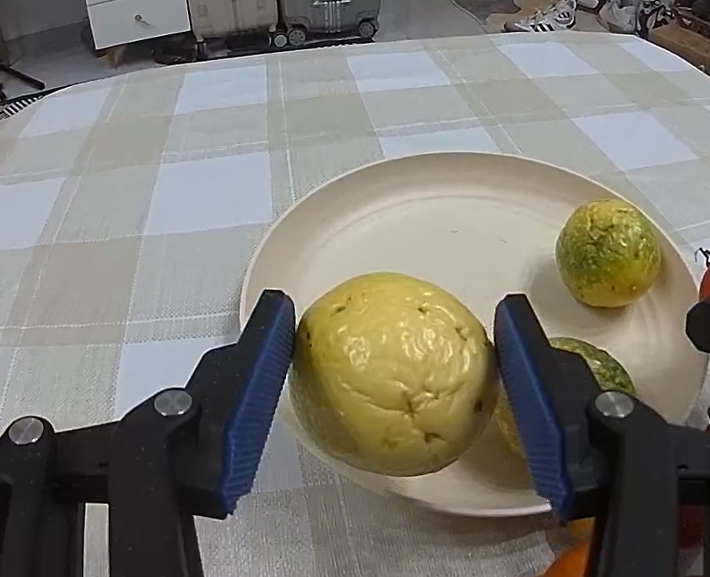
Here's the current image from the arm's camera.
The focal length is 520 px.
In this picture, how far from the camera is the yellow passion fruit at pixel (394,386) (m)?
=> 0.104 m
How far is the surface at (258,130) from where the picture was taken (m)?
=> 0.336 m
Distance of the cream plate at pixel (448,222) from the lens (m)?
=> 0.256 m
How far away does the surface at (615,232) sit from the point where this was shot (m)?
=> 0.186 m
